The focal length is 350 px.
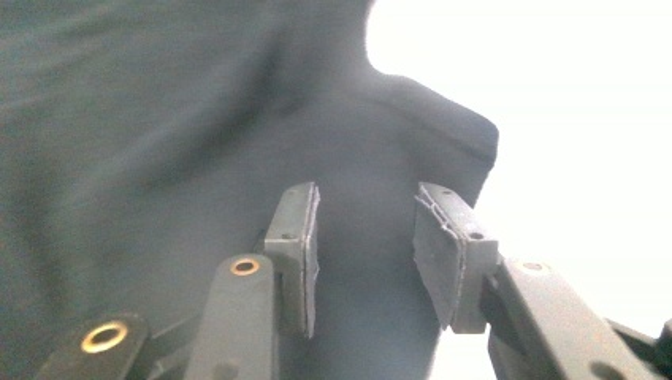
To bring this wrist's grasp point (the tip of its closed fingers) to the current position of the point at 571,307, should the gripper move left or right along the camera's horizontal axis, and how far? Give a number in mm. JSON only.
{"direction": "right", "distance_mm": 31}

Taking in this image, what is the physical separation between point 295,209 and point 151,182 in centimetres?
9.5

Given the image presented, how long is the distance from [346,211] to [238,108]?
2.89 inches

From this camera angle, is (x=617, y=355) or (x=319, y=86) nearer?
(x=617, y=355)

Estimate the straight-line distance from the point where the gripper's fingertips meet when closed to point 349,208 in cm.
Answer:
4.6

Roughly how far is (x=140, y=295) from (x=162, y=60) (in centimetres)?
11.9

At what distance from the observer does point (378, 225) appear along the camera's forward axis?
154mm

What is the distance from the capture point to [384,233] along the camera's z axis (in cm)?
15.2

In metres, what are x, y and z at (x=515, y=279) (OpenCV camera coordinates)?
(0.034, 0.017, 0.065)

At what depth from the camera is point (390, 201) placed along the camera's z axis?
0.523ft

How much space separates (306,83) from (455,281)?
0.137m

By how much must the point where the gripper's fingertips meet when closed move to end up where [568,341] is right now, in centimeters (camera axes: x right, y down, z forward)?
(2.6, 1.6, -6.2)

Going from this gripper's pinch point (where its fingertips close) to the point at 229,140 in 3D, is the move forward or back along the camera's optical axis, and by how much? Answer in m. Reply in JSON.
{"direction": "forward", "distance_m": 0.054}

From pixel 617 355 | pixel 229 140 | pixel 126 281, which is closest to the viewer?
pixel 617 355

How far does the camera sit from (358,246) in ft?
0.491

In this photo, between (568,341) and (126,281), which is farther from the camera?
(126,281)

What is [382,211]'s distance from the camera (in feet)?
0.515

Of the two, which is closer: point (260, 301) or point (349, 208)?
point (260, 301)

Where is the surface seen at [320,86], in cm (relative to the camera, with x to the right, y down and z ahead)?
(-0.8, -5.4, 18.2)

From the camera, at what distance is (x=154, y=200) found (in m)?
0.149

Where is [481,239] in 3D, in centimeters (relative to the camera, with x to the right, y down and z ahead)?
(3.0, 1.1, 7.1)

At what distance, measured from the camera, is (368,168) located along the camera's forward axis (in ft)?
0.544

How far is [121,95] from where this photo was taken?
17.2cm

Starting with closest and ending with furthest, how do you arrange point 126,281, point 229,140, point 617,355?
1. point 617,355
2. point 126,281
3. point 229,140

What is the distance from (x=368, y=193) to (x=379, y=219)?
0.044 ft

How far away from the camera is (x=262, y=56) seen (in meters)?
0.177
